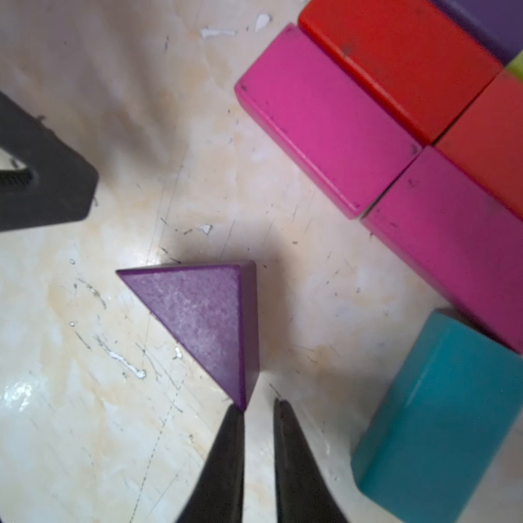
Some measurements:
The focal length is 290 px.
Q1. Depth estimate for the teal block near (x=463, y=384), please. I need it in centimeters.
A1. 9.1cm

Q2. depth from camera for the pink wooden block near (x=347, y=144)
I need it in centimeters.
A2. 9.7cm

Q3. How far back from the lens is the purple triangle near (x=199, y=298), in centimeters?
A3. 8.9cm

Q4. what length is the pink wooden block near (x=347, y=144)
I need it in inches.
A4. 2.4in

